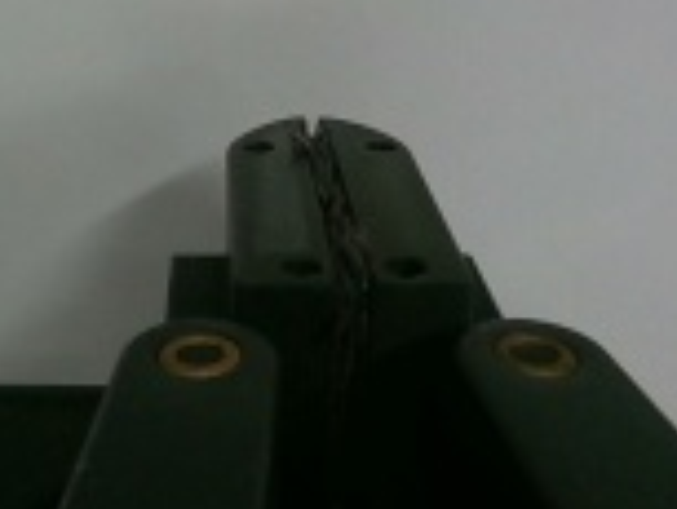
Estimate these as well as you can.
The point at (648, 413) has a depth from the camera of 69 mm.
The point at (276, 245) has a depth from the camera of 80 mm.
The point at (524, 404) has a depth from the camera of 69 mm.
As the crow flies, the point at (276, 245) to the point at (648, 413) is 30 mm.
Looking through the camera, the point at (382, 272) is about 76 mm away.
Of the point at (396, 55) and the point at (617, 462), the camera is closer to the point at (617, 462).
The point at (435, 365) appears at a camera distance of 78 mm.
